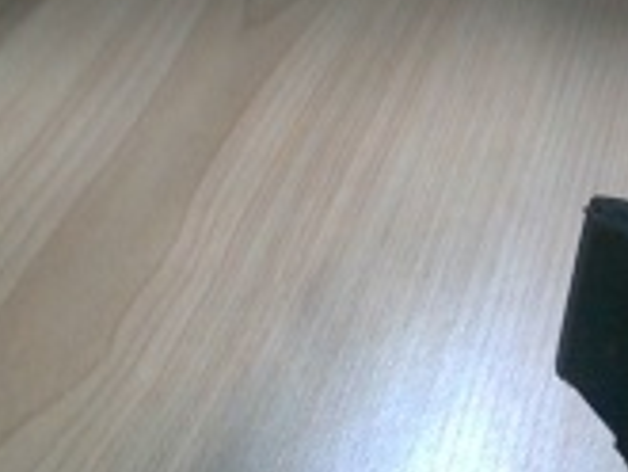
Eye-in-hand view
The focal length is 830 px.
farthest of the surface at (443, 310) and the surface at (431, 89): The surface at (431, 89).
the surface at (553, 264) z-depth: 20.0 cm.
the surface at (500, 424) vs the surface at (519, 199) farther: The surface at (519, 199).
